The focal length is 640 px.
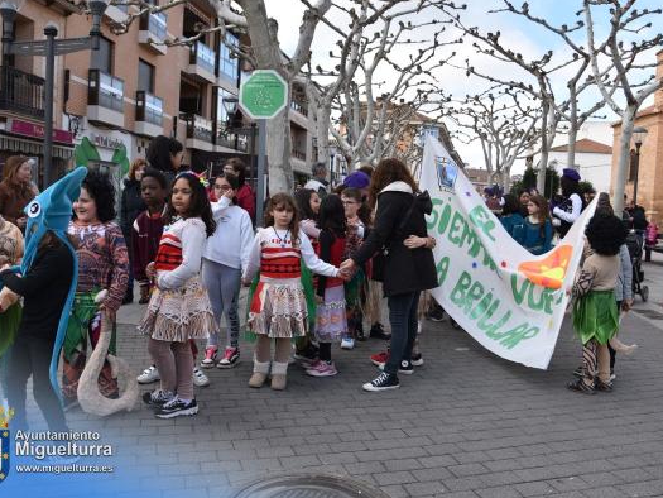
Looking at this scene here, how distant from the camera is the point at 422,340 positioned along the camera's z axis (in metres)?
7.53

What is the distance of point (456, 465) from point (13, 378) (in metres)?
2.70

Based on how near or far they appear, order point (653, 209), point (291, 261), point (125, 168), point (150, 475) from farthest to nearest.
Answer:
point (653, 209) → point (125, 168) → point (291, 261) → point (150, 475)

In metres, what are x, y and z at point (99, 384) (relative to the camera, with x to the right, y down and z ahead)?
(-1.52, 0.89, 4.16)

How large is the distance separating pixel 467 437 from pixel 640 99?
11964 millimetres

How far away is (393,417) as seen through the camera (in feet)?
15.4

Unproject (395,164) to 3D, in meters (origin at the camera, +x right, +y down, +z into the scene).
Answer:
(0.56, -0.73, 5.51)

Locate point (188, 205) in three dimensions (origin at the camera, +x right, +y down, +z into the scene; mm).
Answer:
(-993, -303, 4417)

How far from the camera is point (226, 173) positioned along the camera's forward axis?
591cm

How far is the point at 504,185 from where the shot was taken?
3737cm

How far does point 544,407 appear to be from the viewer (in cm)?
512

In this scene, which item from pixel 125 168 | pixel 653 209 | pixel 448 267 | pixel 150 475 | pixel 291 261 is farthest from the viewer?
pixel 653 209

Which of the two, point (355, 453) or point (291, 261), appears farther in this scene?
point (291, 261)

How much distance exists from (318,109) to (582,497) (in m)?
14.6

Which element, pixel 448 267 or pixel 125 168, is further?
pixel 125 168

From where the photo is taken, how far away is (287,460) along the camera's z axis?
385 cm

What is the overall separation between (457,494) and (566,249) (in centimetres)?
320

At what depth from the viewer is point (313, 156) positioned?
54.5 metres

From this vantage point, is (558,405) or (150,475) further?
(558,405)

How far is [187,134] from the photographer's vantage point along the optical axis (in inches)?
1244

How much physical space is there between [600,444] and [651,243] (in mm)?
17978

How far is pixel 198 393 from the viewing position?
199 inches

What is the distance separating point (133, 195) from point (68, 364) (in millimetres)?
4285
